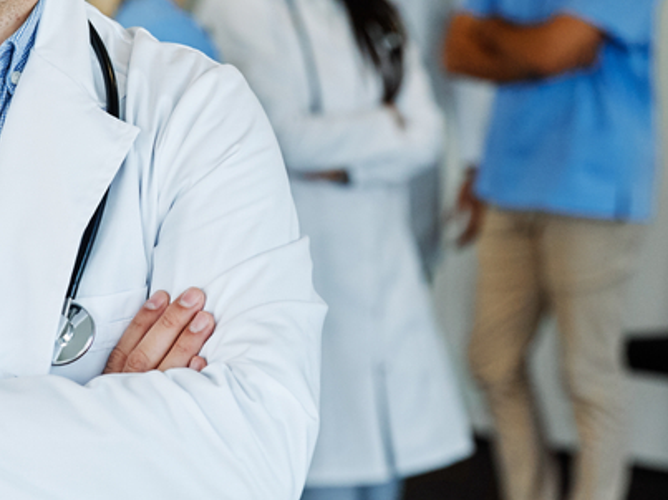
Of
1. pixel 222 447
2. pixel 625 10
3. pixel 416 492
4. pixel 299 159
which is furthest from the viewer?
pixel 416 492

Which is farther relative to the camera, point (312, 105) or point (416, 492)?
point (416, 492)

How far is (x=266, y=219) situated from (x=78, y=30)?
0.76ft

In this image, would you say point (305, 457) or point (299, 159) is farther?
point (299, 159)

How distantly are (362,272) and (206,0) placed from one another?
0.55 meters

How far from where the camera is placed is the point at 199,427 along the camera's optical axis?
1.22m

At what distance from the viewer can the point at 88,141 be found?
4.24 feet

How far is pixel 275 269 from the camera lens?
4.41 feet

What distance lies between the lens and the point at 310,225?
104 inches

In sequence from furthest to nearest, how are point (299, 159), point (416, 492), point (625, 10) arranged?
point (416, 492) > point (625, 10) > point (299, 159)

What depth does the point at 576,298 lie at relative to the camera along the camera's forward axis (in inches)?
149

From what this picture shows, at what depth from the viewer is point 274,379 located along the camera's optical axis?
129 cm

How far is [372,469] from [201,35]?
0.76 meters

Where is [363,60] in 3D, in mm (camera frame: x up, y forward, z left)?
(332, 2729, -52)

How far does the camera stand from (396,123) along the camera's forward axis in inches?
106

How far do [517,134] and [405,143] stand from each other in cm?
123

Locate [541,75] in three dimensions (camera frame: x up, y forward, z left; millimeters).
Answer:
(411, 3667, -487)

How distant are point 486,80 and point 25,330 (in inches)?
105

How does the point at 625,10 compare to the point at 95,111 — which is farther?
the point at 625,10

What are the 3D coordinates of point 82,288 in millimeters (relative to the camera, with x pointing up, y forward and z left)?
(-31, 1285, 206)

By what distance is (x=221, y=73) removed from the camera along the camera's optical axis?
4.56ft

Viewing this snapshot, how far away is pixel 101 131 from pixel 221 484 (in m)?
0.31

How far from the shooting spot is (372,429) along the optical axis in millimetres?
2612
